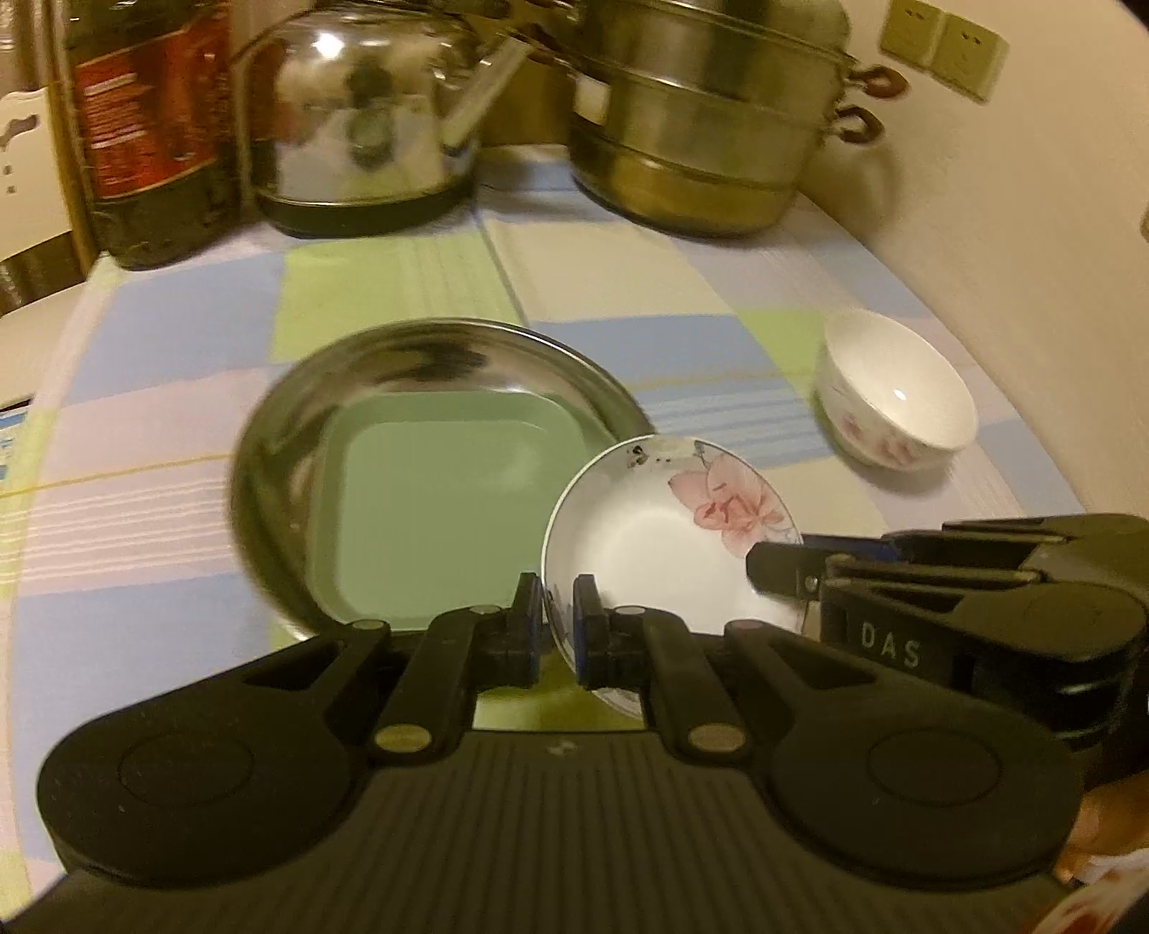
**Question:** Which way should the shiny kettle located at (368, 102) be pushed to move it toward the middle of the photo, left or right?
**Answer:** Right

**Question:** Of two statements, 'the shiny kettle is left of the centre' and 'the shiny kettle is right of the centre', which is false, the first or the second?
**Answer:** The second

**Question:** If a lamp at the camera lit two equally pale objects, which would get more light, the shiny kettle or the pink flower located at (732, 501)?
**Answer:** The pink flower

**Question:** If the camera may only move in a straight line, which of the shiny kettle or the pink flower located at (732, 501) is the shorter trip to bump?
**Answer:** The pink flower

